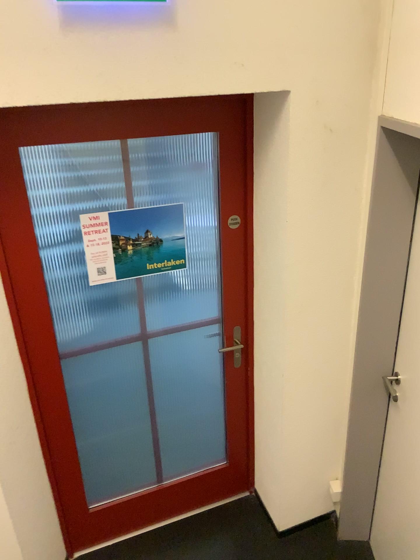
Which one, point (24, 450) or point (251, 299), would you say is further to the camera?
point (251, 299)

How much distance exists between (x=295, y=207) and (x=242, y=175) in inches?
12.9

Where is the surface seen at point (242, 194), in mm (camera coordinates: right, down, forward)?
(144, -338, 1985)

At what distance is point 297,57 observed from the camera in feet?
4.97

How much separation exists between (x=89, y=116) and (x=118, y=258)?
0.56 m

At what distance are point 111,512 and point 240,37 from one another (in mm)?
2210

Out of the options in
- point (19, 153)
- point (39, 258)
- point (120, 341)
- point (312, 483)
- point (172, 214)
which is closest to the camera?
point (19, 153)

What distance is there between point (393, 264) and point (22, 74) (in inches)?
54.1

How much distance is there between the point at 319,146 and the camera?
65.7 inches

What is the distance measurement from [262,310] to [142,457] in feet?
3.48

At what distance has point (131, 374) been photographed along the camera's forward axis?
7.12 ft

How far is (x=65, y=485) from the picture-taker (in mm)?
2174

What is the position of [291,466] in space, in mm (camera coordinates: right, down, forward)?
(392, 919, 2225)

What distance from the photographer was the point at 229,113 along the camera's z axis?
5.97 ft

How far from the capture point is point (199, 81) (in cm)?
143

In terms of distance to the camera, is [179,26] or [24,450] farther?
[24,450]

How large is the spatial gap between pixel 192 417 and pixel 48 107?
1586mm

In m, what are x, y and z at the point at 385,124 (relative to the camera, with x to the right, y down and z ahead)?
(0.57, -0.48, 1.50)

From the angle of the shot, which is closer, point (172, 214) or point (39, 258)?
point (39, 258)

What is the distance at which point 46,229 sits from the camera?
1738mm

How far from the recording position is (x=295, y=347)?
6.49ft

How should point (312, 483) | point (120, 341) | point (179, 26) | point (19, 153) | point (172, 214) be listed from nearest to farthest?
1. point (179, 26)
2. point (19, 153)
3. point (172, 214)
4. point (120, 341)
5. point (312, 483)

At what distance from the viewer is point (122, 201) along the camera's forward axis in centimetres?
182
